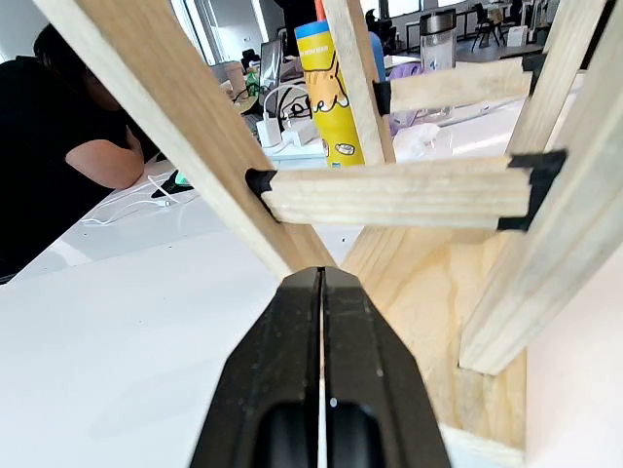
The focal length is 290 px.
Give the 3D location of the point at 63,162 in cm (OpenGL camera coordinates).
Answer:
(-60.6, 22.1, -70.2)

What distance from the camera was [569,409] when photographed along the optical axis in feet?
0.485

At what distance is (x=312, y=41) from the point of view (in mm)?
412

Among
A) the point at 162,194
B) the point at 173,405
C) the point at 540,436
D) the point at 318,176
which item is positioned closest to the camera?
the point at 318,176

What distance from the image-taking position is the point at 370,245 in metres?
0.270

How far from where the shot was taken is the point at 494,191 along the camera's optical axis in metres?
0.086

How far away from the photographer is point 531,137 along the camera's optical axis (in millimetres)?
211

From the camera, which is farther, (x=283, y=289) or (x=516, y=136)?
(x=516, y=136)

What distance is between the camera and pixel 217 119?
112mm

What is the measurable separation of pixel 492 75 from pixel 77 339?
43.3 centimetres

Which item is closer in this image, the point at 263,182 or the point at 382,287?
the point at 263,182

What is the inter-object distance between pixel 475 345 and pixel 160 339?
0.832ft

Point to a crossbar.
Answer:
(399, 192)

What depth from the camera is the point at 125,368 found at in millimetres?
249

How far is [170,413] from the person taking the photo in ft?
0.672

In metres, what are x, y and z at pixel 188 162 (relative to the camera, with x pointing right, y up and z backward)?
(-0.047, 0.033, -0.106)

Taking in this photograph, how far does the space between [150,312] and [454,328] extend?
11.09 inches
